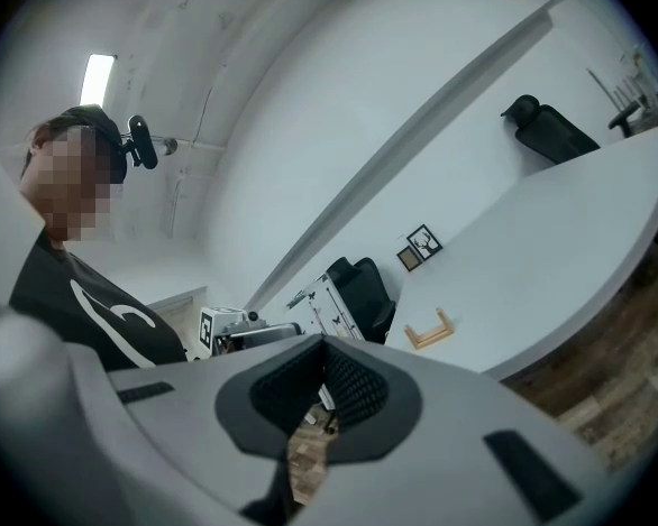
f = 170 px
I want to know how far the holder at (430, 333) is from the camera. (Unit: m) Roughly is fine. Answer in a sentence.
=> Judging by eye, the holder at (430, 333) is 0.4 metres from the camera.
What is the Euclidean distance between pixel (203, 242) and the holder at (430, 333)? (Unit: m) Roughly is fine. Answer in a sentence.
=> The direct distance between pixel (203, 242) and the holder at (430, 333) works out to 3.0 metres.
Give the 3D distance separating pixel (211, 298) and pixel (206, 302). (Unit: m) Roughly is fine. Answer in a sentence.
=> The real-world distance between pixel (211, 298) and pixel (206, 302) is approximately 0.3 metres.
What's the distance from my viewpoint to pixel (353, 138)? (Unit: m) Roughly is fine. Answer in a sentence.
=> Looking through the camera, pixel (353, 138) is about 1.0 metres away.
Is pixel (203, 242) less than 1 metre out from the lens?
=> no
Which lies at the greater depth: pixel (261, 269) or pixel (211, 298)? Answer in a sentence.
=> Measured from the camera, the farther of pixel (261, 269) and pixel (211, 298) is pixel (211, 298).
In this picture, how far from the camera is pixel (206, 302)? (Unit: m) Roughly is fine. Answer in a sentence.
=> Pixel (206, 302) is at a depth of 2.4 metres.
